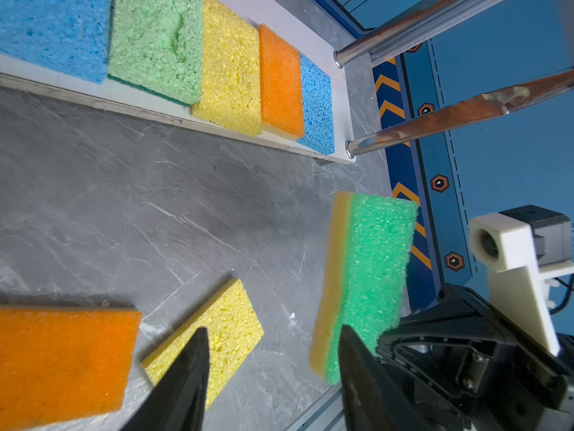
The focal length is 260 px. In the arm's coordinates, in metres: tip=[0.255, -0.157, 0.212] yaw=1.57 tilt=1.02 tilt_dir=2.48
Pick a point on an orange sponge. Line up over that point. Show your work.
Orange sponge: at (280, 56)
Where the gripper would land: (107, 301)
Error right in the picture ≈ 0.126 m
Error up in the picture ≈ 0.259 m
Picture right, in the arm's axes = (cos(yaw), sin(yaw)) = (cos(1.57), sin(1.57)) = (0.001, 1.000)
Picture up, in the arm's axes = (-sin(yaw), cos(yaw)) = (-1.000, 0.001)
Move = error right · picture right + error up · picture up = 0.126 · (0.001, 1.000) + 0.259 · (-1.000, 0.001) = (-0.259, 0.126) m
Goal = tip + move = (0.255, -0.157) + (-0.259, 0.126) = (-0.004, -0.031) m
Distance to move = √((-0.259)² + 0.126²) = 0.288 m
Lined up before the move (within 0.02 m)? 0.288 ≥ 0.02, so no
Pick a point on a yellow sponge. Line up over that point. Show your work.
Yellow sponge: at (228, 105)
Where the gripper would land: (107, 301)
Error right in the picture ≈ 0.057 m
Error up in the picture ≈ 0.167 m
Picture right, in the arm's axes = (cos(yaw), sin(yaw)) = (cos(1.57), sin(1.57)) = (0.001, 1.000)
Picture up, in the arm's axes = (-sin(yaw), cos(yaw)) = (-1.000, 0.001)
Move = error right · picture right + error up · picture up = 0.057 · (0.001, 1.000) + 0.167 · (-1.000, 0.001) = (-0.167, 0.057) m
Goal = tip + move = (0.255, -0.157) + (-0.167, 0.057) = (0.088, -0.100) m
Distance to move = √((-0.167)² + 0.057²) = 0.176 m
Lined up before the move (within 0.02 m)? 0.176 ≥ 0.02, so no
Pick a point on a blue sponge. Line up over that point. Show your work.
Blue sponge: at (317, 83)
Where the gripper would land: (107, 301)
Error right in the picture ≈ 0.208 m
Error up in the picture ≈ 0.268 m
Picture right, in the arm's axes = (cos(yaw), sin(yaw)) = (cos(1.57), sin(1.57)) = (0.001, 1.000)
Picture up, in the arm's axes = (-sin(yaw), cos(yaw)) = (-1.000, 0.001)
Move = error right · picture right + error up · picture up = 0.208 · (0.001, 1.000) + 0.268 · (-1.000, 0.001) = (-0.268, 0.208) m
Goal = tip + move = (0.255, -0.157) + (-0.268, 0.208) = (-0.013, 0.051) m
Distance to move = √((-0.268)² + 0.208²) = 0.339 m
Lined up before the move (within 0.02 m)? 0.339 ≥ 0.02, so no
